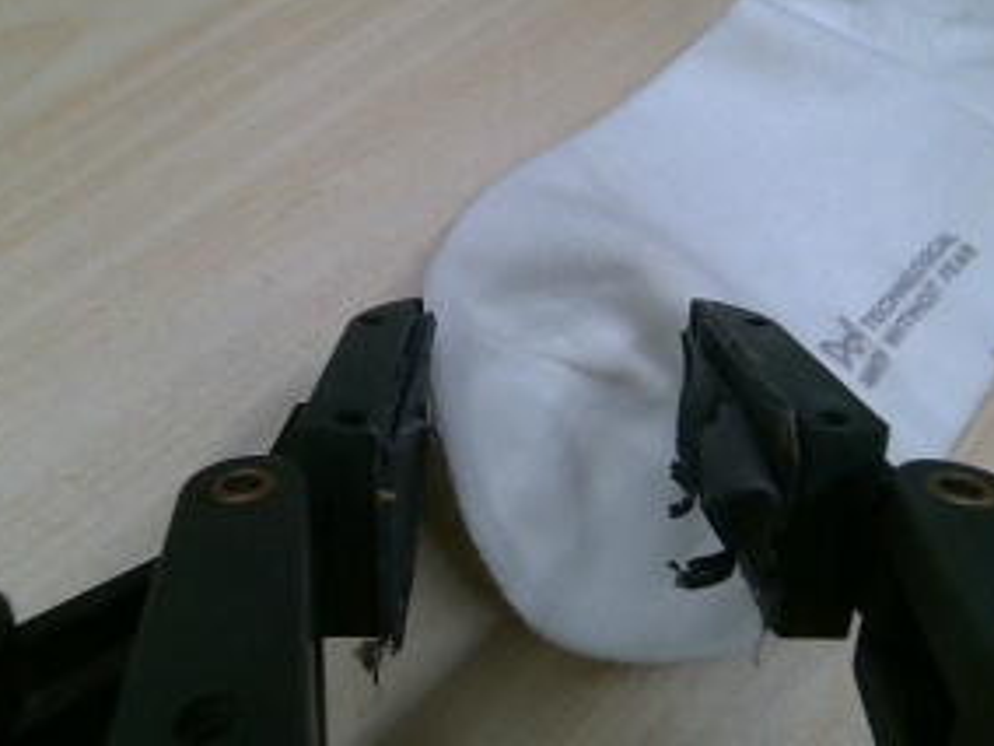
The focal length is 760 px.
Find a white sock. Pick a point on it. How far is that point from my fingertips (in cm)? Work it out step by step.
Where the fingertips would meet: at (558, 376), depth ~ 11.4 cm
White sock: at (862, 176), depth ~ 14.2 cm
Ahead = object depth - fingertip depth = 14.2 - 11.4 = 2.8 cm
Right of the fingertips ~ 6.0 cm
Down from the fingertips ~ -3.6 cm
Total distance = sqrt(ahead**2 + right**2 + down**2) = sqrt(2.8**2 + 6.0**2 + (-3.6)**2) = 7.5 cm
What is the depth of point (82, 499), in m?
0.105
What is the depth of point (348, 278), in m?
0.125
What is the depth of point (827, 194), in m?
0.137
